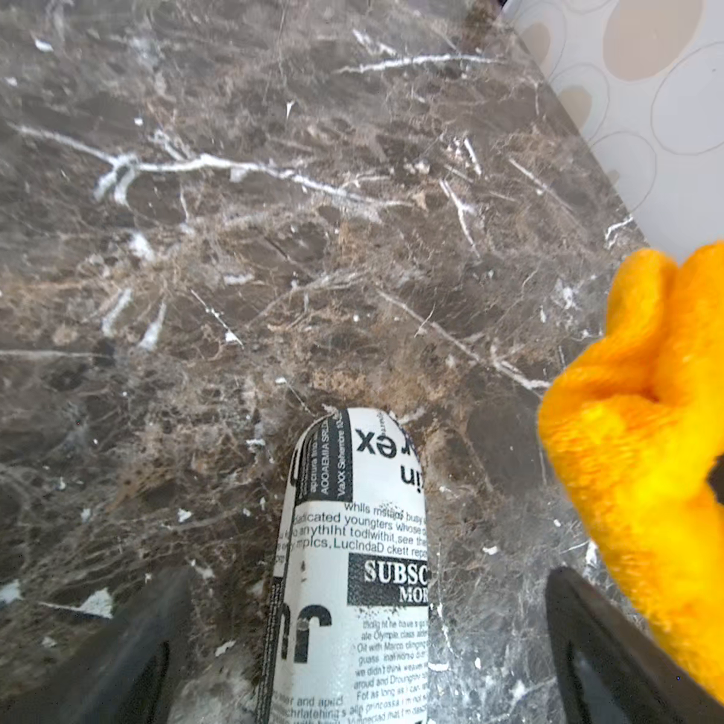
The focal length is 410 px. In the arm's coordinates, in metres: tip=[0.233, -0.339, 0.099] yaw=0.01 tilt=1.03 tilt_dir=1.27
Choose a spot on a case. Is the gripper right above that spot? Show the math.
Case: pixel (355, 563)
Where the gripper would land: (286, 590)
Offset right in the picture ≈ 0.022 m
Offset up in the picture ≈ 0.008 m
Picture right, in the arm's axes = (cos(yaw), sin(yaw)) = (cos(0.01), sin(0.01)) = (1.000, 0.010)
Picture up, in the arm's axes = (-sin(yaw), cos(yaw)) = (-0.010, 1.000)
Move = offset right * picture right + offset up * picture up = 0.022 * (1.000, 0.010) + 0.008 * (-0.010, 1.000) = (0.022, 0.008) m
New position = tip + move = (0.233, -0.339) + (0.022, 0.008) = (0.255, -0.331) m
Length of the move = sqrt(0.022^2 + 0.008^2) = 0.023 m
Lined up (within 0.02 m)? 0.023 >= 0.02, so no
